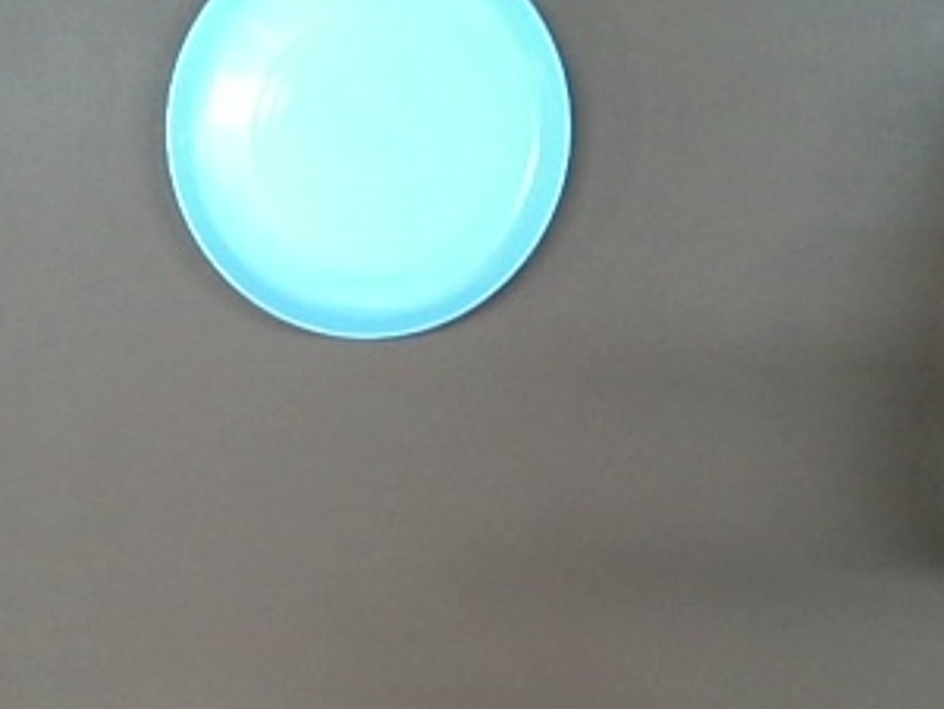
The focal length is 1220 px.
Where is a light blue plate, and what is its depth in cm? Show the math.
Pixel: (368, 89)
Edge pixels: (167, 128), (569, 128)
Apparent size = 569 − 167 = 402 px
Real size ≈ 18.3 cm
Depth = focal length × real size / apparent size = 1220 × 18.3 / 402 = 55.5 cm
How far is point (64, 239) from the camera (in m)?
0.584
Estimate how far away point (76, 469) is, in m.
0.612
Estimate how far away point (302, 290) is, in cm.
57.6
